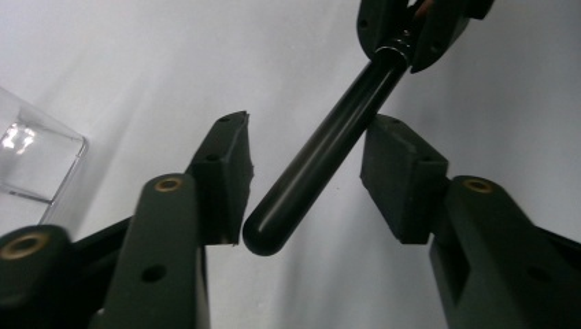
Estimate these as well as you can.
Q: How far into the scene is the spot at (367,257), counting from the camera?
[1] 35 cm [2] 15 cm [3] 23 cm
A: [2]
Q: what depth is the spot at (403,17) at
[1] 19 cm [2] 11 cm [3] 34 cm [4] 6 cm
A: [2]
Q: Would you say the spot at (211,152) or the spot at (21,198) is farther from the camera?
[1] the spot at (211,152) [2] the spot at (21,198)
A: [2]
